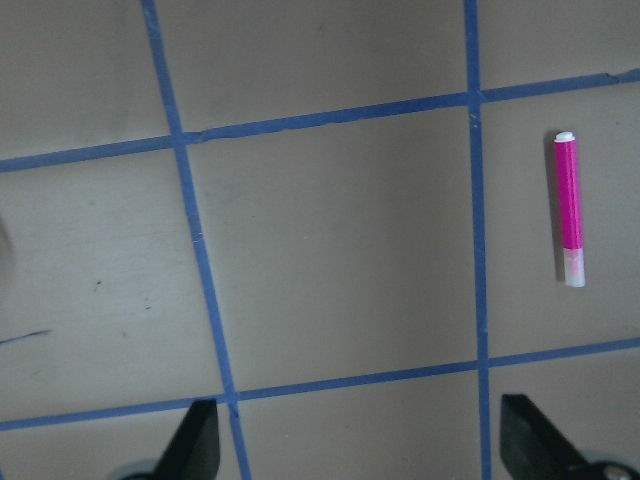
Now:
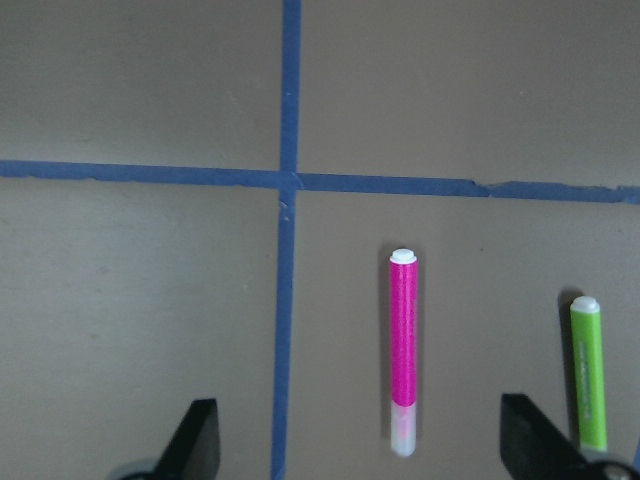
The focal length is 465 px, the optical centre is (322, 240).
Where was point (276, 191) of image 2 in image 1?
[466, 107]
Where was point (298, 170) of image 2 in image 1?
[481, 88]
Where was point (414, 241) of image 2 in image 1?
[568, 125]
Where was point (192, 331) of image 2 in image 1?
[412, 224]
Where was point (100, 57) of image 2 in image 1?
[333, 31]
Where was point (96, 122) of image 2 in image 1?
[333, 80]
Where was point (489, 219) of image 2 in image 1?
[620, 99]
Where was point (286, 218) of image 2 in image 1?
[475, 125]
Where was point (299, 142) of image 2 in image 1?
[480, 67]
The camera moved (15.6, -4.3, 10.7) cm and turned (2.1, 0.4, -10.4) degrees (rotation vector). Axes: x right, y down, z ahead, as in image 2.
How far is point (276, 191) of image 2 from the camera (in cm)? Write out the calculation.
Match in image 1: (466, 107)
Lens distortion: small
Corrected for the turn = (466, 107) rotated by (-2.1, -0.4, 10.4) degrees = (481, 153)
Disparity in x = 481 - 276 = 205 px
Pixels from centre = 481 - 322 = 159 px
Depth = (focal length · move right - pixels from centre · move ahead) / disparity = (465 · 15.6 - 159 · 10.7) / 205 = (7254 - 1701.3) / 205 = 5552.7 / 205 = 27.1 cm
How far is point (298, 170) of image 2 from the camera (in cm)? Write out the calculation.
Match in image 1: (481, 88)
Lens distortion: small
Corrected for the turn = (481, 88) rotated by (-2.1, -0.4, 10.4) degrees = (499, 137)
Disparity in x = 499 - 298 = 201 px
Pixels from centre = 499 - 322 = 177 px
Depth = (focal length · move right - pixels from centre · move ahead) / disparity = (465 · 15.6 - 177 · 10.7) / 201 = (7254 - 1893.9) / 201 = 5360.1 / 201 = 26.7 cm
